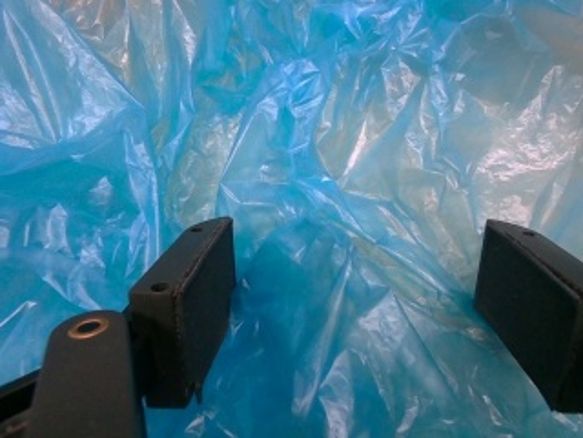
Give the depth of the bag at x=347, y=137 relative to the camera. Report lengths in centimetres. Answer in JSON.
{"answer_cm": 13.2}
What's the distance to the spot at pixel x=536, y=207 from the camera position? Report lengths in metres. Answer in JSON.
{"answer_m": 0.118}
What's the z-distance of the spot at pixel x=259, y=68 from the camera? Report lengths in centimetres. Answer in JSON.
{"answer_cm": 15.1}
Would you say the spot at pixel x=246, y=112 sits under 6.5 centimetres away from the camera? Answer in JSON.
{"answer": false}
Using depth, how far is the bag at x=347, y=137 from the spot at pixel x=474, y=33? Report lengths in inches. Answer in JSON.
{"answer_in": 3.1}
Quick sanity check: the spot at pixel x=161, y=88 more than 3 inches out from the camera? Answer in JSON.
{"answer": true}
